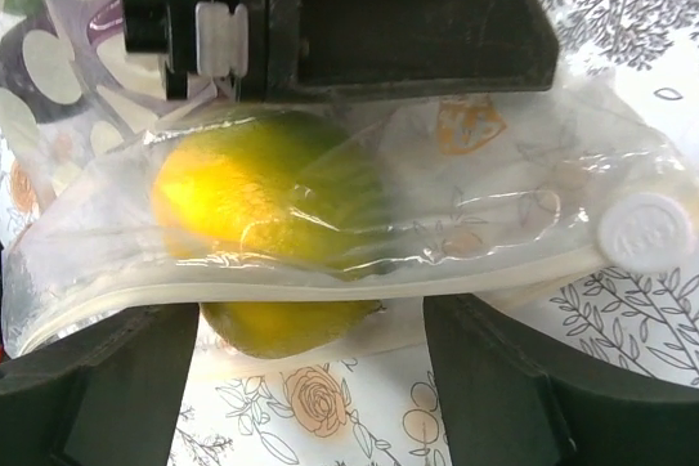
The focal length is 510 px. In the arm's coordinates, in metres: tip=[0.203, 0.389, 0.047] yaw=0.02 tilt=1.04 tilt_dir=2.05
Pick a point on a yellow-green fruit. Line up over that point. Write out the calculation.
Yellow-green fruit: pixel (251, 189)
Spot straight below the gripper: (311, 285)
Error right in the image: about 0.006 m (as if seen from straight overhead; perspective puts the point's pixel left of the landing spot)
Error up in the image: about 0.026 m
Image right, in the arm's axes = (cos(yaw), sin(yaw)) = (cos(0.02), sin(0.02)) = (1.000, 0.020)
Image up, in the arm's axes = (-sin(yaw), cos(yaw)) = (-0.020, 1.000)
Move = error right * image right + error up * image up = 0.006 * (1.000, 0.020) + 0.026 * (-0.020, 1.000) = (0.005, 0.026) m
Target = tip + move = (0.203, 0.389) + (0.005, 0.026) = (0.208, 0.415) m
Length of the move = sqrt(0.005^2 + 0.026^2) = 0.026 m
Lined up before the move (within 0.02 m)? 0.026 >= 0.02, so no
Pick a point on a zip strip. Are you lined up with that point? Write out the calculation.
Zip strip: pixel (290, 282)
Spot straight below the gripper: (311, 285)
Error right in the image: about 0.013 m (as if seen from straight overhead; perspective puts the point's pixel left of the landing spot)
Error up in the image: about 0.004 m
Image right, in the arm's axes = (cos(yaw), sin(yaw)) = (cos(0.02), sin(0.02)) = (1.000, 0.020)
Image up, in the arm's axes = (-sin(yaw), cos(yaw)) = (-0.020, 1.000)
Move = error right * image right + error up * image up = 0.013 * (1.000, 0.020) + 0.004 * (-0.020, 1.000) = (0.013, 0.004) m
Target = tip + move = (0.203, 0.389) + (0.013, 0.004) = (0.216, 0.393) m
Length of the move = sqrt(0.013^2 + 0.004^2) = 0.014 m
Lined up (within 0.02 m)? 0.014 < 0.02, so yes
